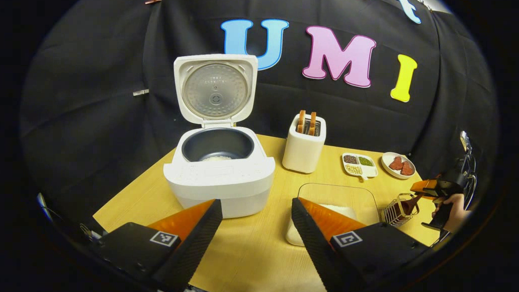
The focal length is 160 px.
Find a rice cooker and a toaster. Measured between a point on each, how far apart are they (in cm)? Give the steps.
Rice cooker: at (219, 170), depth ≈ 27.3 cm
Toaster: at (305, 145), depth ≈ 48.1 cm
Gap in the image plane ≈ 22.1 cm
Depth gap = 48.1 - 27.3 = 20.8 cm
Total distance = sqrt(gap in the image plane^2 + depth gap^2) = sqrt(22.1^2 + 20.8^2) = 30.3 cm
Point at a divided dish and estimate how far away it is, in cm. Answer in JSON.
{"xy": [359, 165], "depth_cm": 54.1}
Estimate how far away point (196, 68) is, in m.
0.398
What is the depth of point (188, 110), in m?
0.470
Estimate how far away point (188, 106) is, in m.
0.465
